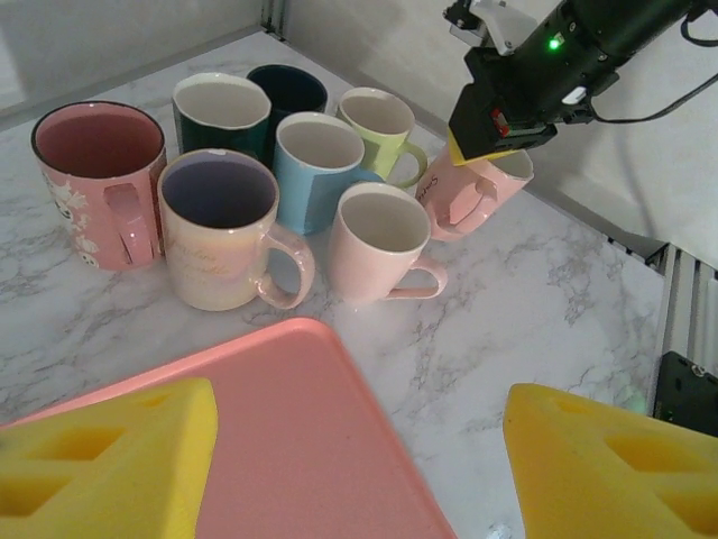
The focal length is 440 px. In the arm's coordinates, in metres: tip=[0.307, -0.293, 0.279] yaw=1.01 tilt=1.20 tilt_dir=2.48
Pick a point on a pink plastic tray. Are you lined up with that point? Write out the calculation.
Pink plastic tray: pixel (310, 463)
Spot straight below the gripper: below the image
Offset right in the image ≈ 0.026 m
Offset up in the image ≈ 0.056 m
Image right, in the arm's axes = (cos(yaw), sin(yaw)) = (cos(1.01), sin(1.01)) = (0.532, 0.847)
Image up, in the arm's axes = (-sin(yaw), cos(yaw)) = (-0.847, 0.532)
Move = offset right · image right + offset up · image up = 0.026 · (0.532, 0.847) + 0.056 · (-0.847, 0.532) = (-0.034, 0.052) m
Target = tip + move = (0.307, -0.293) + (-0.034, 0.052) = (0.273, -0.241) m
Length of the move = √((-0.034)² + 0.052²) = 0.062 m
Lined up (within 0.02 m)? 0.062 ≥ 0.02, so no
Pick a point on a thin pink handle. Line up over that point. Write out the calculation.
Thin pink handle: pixel (283, 240)
Spot straight below the gripper: below the image
Offset right in the image ≈ -0.020 m
Offset up in the image ≈ 0.187 m
Image right, in the arm's axes = (cos(yaw), sin(yaw)) = (cos(1.01), sin(1.01)) = (0.532, 0.847)
Image up, in the arm's axes = (-sin(yaw), cos(yaw)) = (-0.847, 0.532)
Move = offset right · image right + offset up · image up = -0.020 · (0.532, 0.847) + 0.187 · (-0.847, 0.532) = (-0.169, 0.083) m
Target = tip + move = (0.307, -0.293) + (-0.169, 0.083) = (0.138, -0.210) m
Length of the move = √((-0.169)² + 0.083²) = 0.188 m
Lined up before the move (within 0.02 m)? 0.188 ≥ 0.02, so no
